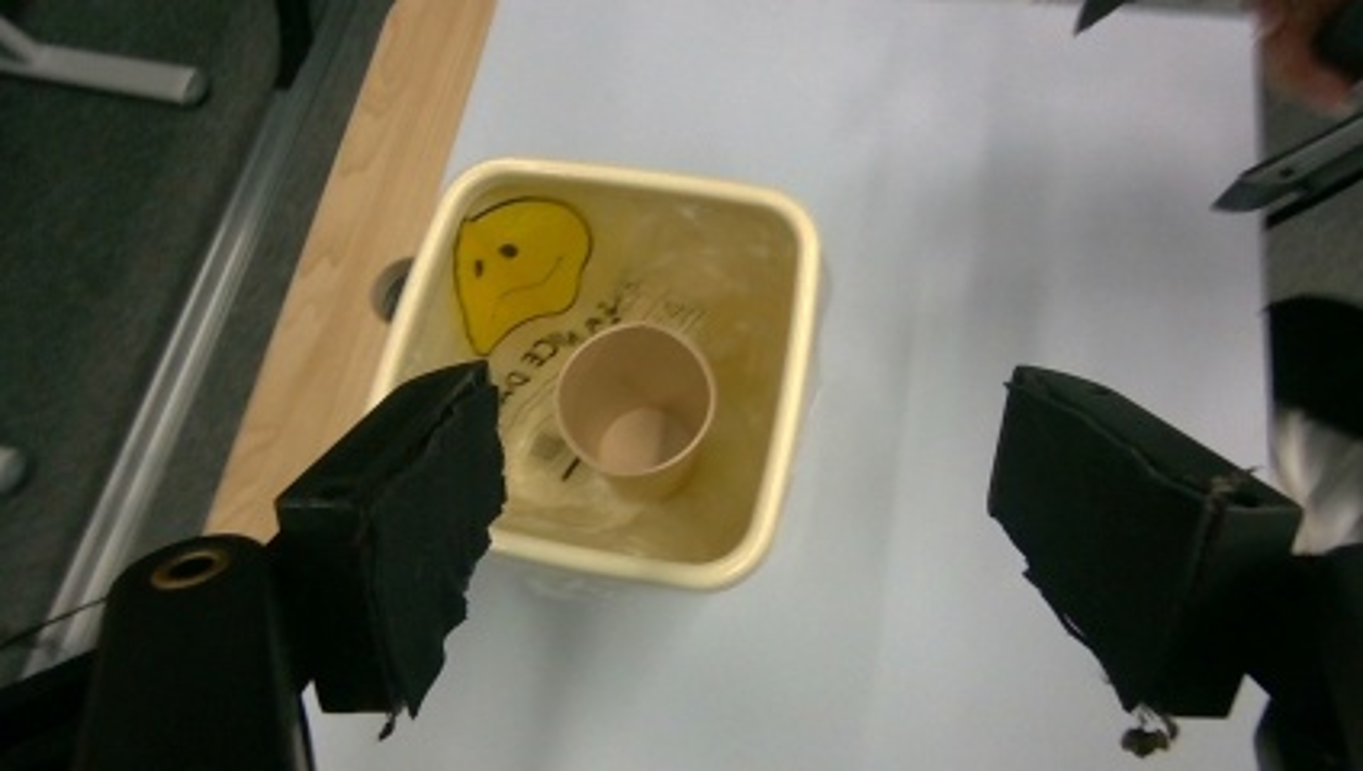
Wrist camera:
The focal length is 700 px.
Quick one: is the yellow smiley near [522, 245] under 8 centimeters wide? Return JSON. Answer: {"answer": true}
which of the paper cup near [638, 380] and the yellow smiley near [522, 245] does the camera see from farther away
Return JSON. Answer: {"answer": "paper cup"}
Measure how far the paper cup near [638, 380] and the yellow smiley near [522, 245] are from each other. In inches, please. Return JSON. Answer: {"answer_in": 3.7}
